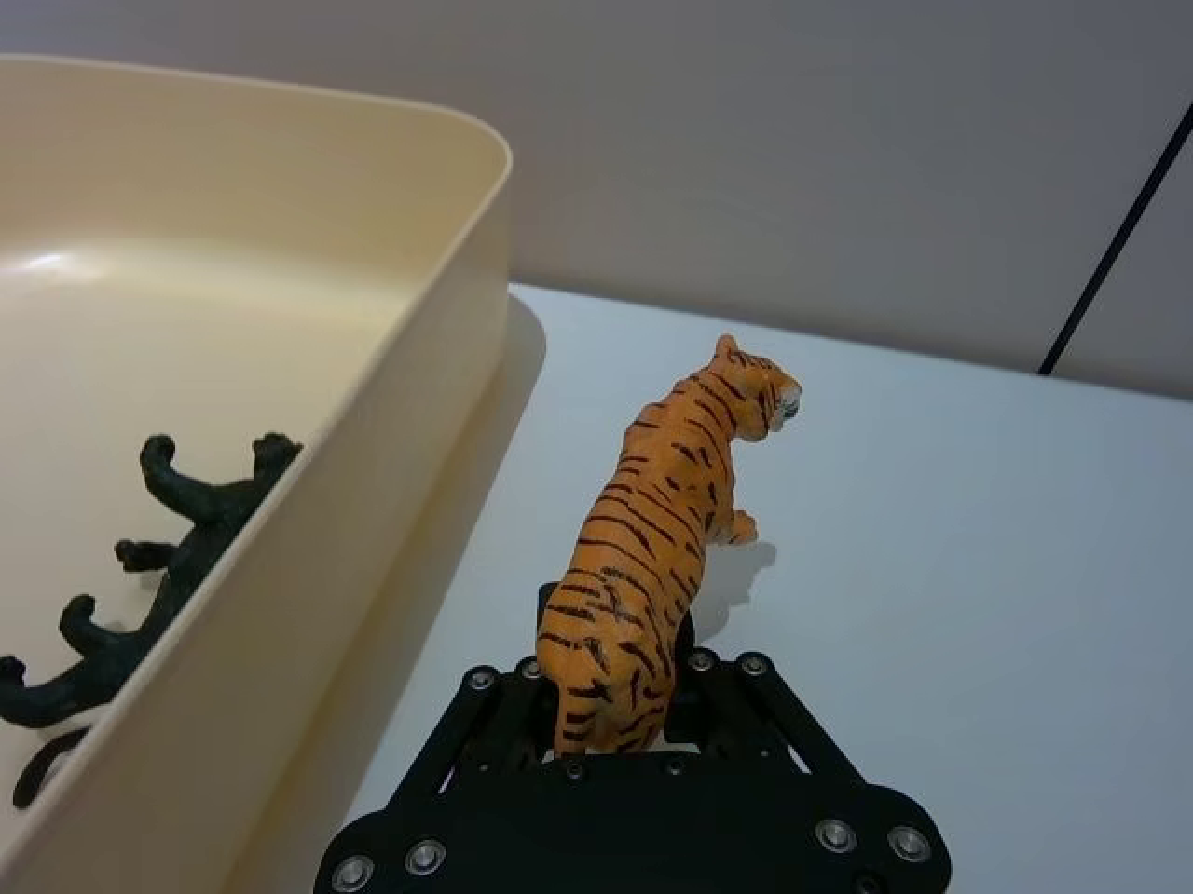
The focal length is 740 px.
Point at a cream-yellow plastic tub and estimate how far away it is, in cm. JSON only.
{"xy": [442, 345], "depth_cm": 19.5}
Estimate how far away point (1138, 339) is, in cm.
27.4
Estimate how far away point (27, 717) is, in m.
0.16
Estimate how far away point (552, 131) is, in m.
0.28
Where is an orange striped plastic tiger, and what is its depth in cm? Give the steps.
Position in the image: (662, 533)
Opposite edges: (585, 517), (703, 573)
Size in the image = sqrt((703 - 585)^2 + (573 - 517)^2) = 131 px
True size ≈ 2.7 cm
Depth = focal length * true size / size in the image = 740 * 2.7 / 131 = 15.3 cm
